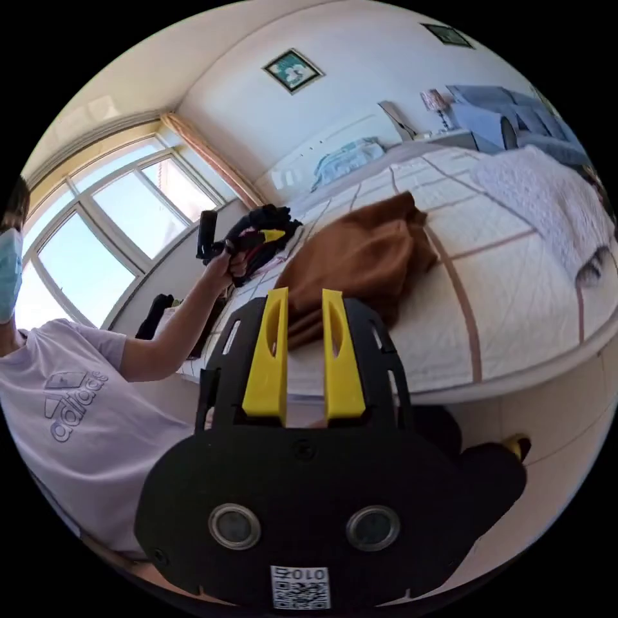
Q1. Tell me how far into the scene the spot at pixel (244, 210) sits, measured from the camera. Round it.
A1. 180 cm

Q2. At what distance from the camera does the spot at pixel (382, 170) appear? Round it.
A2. 64 cm

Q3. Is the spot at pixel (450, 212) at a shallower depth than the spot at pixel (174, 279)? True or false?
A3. true

